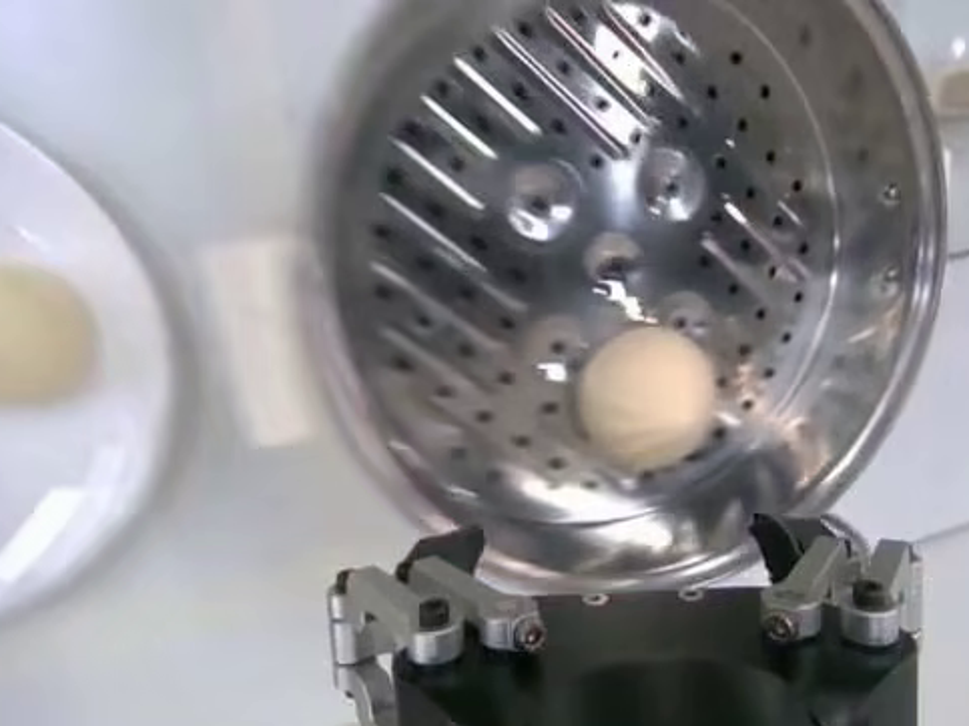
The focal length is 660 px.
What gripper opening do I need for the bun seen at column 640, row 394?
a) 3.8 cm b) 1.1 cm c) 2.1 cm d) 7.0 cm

d

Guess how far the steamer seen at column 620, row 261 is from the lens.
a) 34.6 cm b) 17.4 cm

a

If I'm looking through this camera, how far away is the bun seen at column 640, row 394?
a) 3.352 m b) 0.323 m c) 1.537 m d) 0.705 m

b

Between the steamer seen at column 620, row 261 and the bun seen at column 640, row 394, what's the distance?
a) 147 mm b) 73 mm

b

